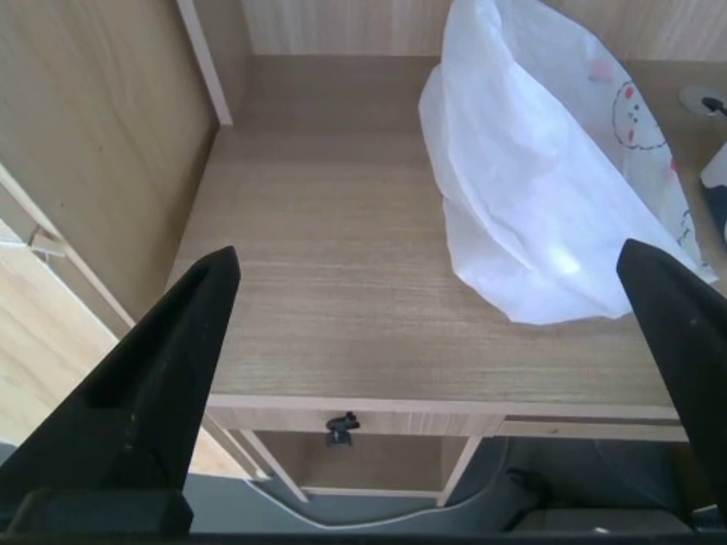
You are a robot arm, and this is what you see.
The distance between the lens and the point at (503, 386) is 16.0 in.
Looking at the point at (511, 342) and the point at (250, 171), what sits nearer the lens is the point at (511, 342).
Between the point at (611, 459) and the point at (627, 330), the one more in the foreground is the point at (627, 330).
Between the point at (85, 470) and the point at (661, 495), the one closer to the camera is the point at (85, 470).
